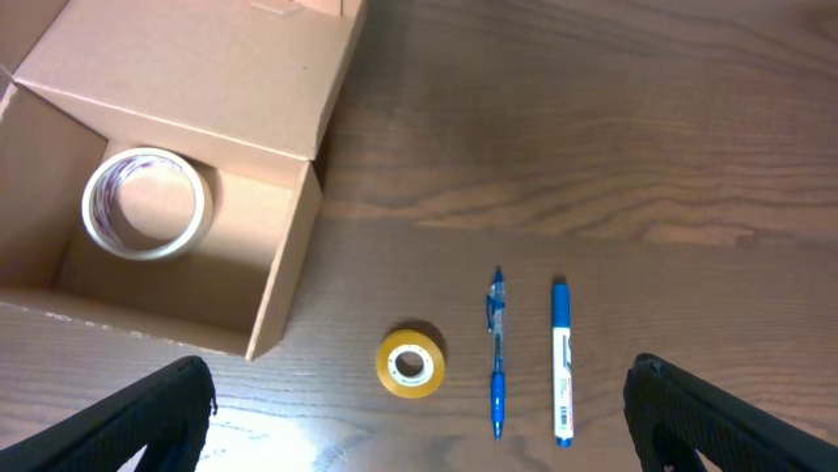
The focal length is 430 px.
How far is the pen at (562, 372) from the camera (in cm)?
36.7
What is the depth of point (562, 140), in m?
0.41
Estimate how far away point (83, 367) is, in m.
0.34
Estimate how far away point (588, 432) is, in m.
0.38
